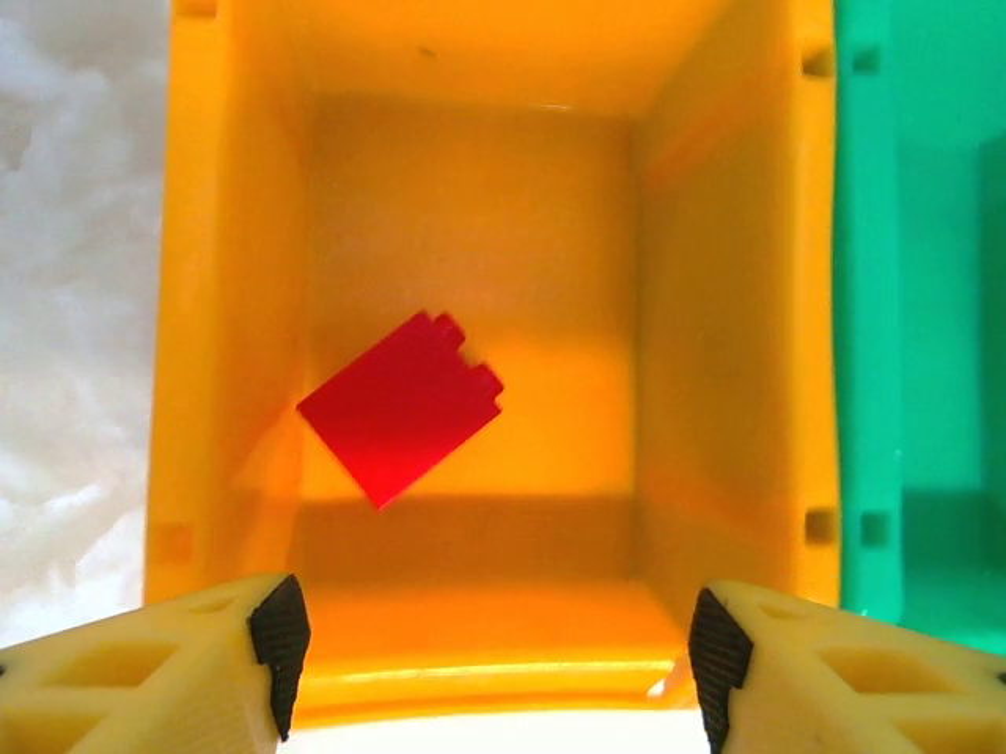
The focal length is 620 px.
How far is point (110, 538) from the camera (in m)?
0.168
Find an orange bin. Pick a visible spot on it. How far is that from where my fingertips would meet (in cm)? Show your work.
Where the fingertips would meet: pixel (497, 607), depth ≈ 9.4 cm
Orange bin: pixel (591, 179), depth ≈ 18.7 cm
Forward = object depth - fingertip depth = 18.7 - 9.4 = 9.3 cm
Right of the fingertips ≈ 2.9 cm
Down from the fingertips ≈ -9.6 cm
Straight-line distance = sqrt(forward^2 + right^2 + down^2) = sqrt(9.3^2 + 2.9^2 + (-9.6)^2) = 13.7 cm
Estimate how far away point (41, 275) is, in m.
0.168
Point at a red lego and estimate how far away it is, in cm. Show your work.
Location: (393, 415)
Edge pixels: (338, 457), (461, 359)
Span in pixels = sqrt((461 - 338)^2 + (457 - 359)^2) = 157 px
Actual span ≈ 3.7 cm
Depth = focal length * actual span / span in pixels = 620 * 3.7 / 157 = 14.6 cm
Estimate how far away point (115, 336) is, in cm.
17.0
